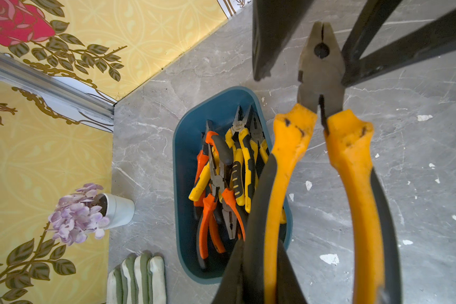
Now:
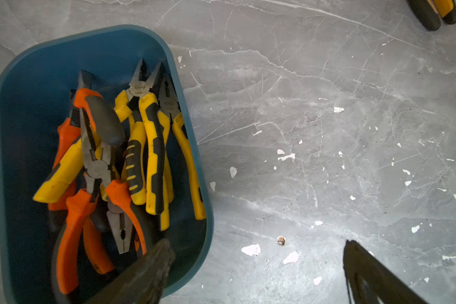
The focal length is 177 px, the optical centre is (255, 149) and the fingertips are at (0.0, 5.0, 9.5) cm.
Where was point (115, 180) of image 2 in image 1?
[227, 188]
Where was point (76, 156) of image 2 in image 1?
[206, 172]
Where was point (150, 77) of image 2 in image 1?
[244, 117]
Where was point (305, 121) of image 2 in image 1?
[380, 134]
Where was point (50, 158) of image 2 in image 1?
[193, 175]
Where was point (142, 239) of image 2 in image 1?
[243, 230]
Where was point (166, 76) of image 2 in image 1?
[254, 114]
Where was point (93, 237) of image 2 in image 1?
[214, 227]
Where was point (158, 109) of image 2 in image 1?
[250, 139]
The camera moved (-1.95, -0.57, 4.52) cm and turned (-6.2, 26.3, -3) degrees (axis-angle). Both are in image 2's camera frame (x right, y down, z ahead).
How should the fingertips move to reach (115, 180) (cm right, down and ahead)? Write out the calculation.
In image 1: (227, 188)
Lens distortion: small, but non-square pixels can throw off triangulation
Estimated depth ≈ 16.3 cm
Right of the camera ≈ -12.9 cm
Down from the camera ≈ 2.7 cm
Offset = (right, down, depth) - fingertips = (-12.9, 2.7, 16.3) - (0.0, 5.0, 9.5) = (-12.9, -2.3, 6.8) cm
Between the fingers? no
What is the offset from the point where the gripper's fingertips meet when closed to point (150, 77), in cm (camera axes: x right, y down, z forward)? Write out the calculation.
In image 1: (244, 117)
Lens distortion: small, but non-square pixels can throw off triangulation
Estimated depth ≈ 20.8 cm
Right of the camera ≈ -12.4 cm
Down from the camera ≈ -7.9 cm
Offset = (right, down, depth) - fingertips = (-12.4, -7.9, 20.8) - (0.0, 5.0, 9.5) = (-12.4, -12.9, 11.3) cm
Between the fingers? no
